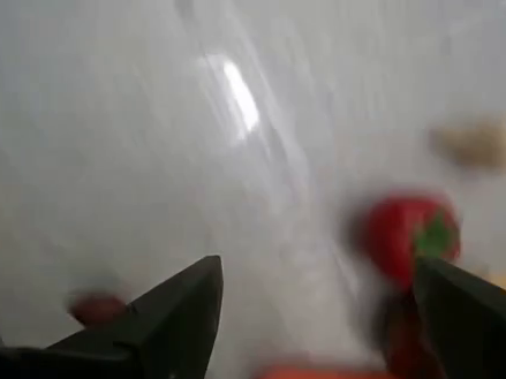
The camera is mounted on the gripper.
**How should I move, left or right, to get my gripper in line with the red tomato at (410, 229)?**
Going by the photo, right.

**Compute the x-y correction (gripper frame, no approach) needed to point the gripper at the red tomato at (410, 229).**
Go 7.2 centimetres right and 4.4 centimetres down.

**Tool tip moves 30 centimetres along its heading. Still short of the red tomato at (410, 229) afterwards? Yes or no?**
No.

